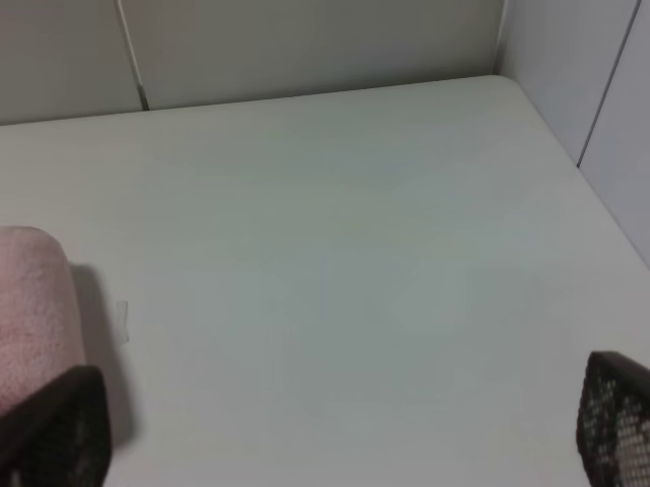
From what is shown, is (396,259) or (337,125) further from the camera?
(337,125)

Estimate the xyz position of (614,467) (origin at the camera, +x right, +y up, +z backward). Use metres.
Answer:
(0.046, -0.035, -0.099)

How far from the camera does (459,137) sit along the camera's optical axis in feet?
2.04

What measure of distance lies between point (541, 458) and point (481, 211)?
227mm

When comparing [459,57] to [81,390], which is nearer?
[81,390]

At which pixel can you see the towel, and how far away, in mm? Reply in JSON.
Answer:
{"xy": [30, 304], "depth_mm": 444}

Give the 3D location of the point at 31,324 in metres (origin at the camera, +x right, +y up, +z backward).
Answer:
(-0.206, -0.055, -0.436)

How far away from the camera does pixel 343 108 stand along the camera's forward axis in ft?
2.18

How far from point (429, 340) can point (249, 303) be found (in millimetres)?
138

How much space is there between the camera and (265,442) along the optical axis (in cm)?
39.5

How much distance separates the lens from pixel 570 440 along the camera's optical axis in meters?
0.39

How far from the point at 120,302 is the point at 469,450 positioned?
0.27m

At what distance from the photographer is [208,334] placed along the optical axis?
0.45 m

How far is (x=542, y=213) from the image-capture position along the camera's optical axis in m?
0.54

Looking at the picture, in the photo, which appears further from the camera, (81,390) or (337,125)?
(337,125)

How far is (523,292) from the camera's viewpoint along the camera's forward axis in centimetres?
48.0

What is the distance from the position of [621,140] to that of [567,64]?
109mm

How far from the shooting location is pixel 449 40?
27.57 inches
